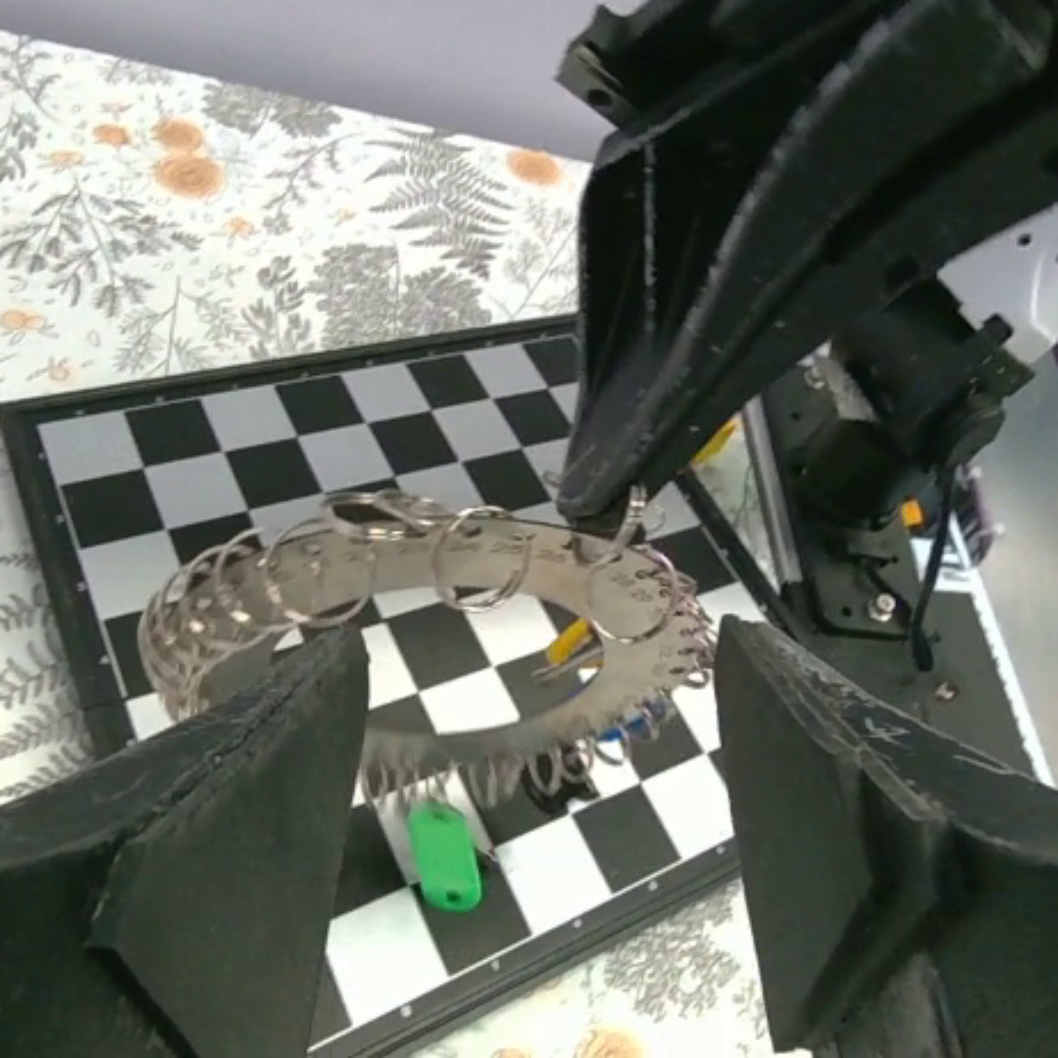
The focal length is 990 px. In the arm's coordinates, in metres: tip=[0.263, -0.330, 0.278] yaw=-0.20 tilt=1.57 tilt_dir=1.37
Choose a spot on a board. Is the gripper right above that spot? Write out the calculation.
Board: at (161, 463)
Going straight down, the gripper lands at: (359, 1025)
Offset right in the picture: about -0.118 m
Offset up in the picture: about 0.222 m
Picture right, in the arm's axes = (cos(yaw), sin(yaw)) = (cos(-0.20), sin(-0.20)) = (0.980, -0.199)
Picture up, in the arm's axes = (-sin(yaw), cos(yaw)) = (0.199, 0.980)
Move = offset right * picture right + offset up * picture up = -0.118 * (0.980, -0.199) + 0.222 * (0.199, 0.980) = (-0.071, 0.241) m
Goal = tip + move = (0.263, -0.330) + (-0.071, 0.241) = (0.192, -0.089) m
Length of the move = sqrt((-0.071)^2 + 0.241^2) = 0.251 m
Lined up (within 0.02 m)? 0.251 >= 0.02, so no
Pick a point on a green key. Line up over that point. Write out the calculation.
Green key: at (438, 827)
Going straight down, the gripper lands at: (359, 1025)
Offset right in the picture: about 0.019 m
Offset up in the picture: about 0.067 m
Picture right, in the arm's axes = (cos(yaw), sin(yaw)) = (cos(-0.20), sin(-0.20)) = (0.980, -0.199)
Picture up, in the arm's axes = (-sin(yaw), cos(yaw)) = (0.199, 0.980)
Move = offset right * picture right + offset up * picture up = 0.019 * (0.980, -0.199) + 0.067 * (0.199, 0.980) = (0.032, 0.062) m
Goal = tip + move = (0.263, -0.330) + (0.032, 0.062) = (0.295, -0.268) m
Length of the move = sqrt(0.032^2 + 0.062^2) = 0.070 m
Already lined up (within 0.02 m)? 0.070 >= 0.02, so no
